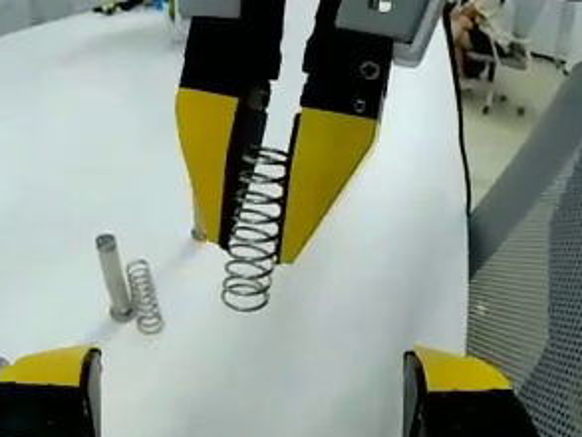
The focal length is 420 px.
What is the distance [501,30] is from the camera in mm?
2541

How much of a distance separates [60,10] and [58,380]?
250.2cm

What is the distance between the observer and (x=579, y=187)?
0.764 ft

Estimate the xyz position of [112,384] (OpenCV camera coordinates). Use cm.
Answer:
(-9.2, 9.1, 19.7)

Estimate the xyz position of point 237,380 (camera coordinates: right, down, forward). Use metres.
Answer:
(-0.027, 0.086, 0.210)

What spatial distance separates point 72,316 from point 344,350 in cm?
16.3

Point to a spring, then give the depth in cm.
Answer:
[257, 231], 12.6 cm

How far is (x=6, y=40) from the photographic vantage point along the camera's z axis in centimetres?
88.4

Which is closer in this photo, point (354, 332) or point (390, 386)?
point (390, 386)

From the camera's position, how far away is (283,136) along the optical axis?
448 millimetres

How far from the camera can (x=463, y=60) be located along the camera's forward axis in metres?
2.830

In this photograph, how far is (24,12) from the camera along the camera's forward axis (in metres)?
1.872

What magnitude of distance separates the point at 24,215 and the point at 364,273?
274mm

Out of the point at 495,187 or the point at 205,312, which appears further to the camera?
the point at 495,187

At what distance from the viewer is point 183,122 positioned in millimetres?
118

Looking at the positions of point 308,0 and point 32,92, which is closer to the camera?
point 32,92

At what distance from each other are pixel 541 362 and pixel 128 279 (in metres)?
0.252

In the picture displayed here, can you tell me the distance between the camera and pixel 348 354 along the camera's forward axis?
0.229m
